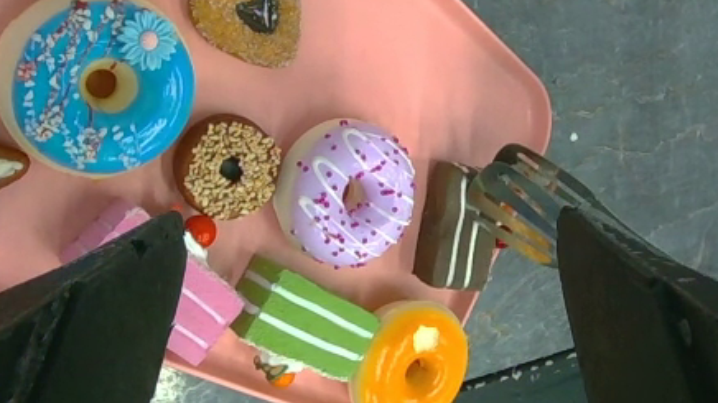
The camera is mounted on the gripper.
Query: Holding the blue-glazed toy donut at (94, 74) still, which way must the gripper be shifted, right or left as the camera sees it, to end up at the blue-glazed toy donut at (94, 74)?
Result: Left
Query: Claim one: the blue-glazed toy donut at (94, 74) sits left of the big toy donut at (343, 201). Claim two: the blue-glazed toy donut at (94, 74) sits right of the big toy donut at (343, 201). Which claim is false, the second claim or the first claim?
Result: The second claim
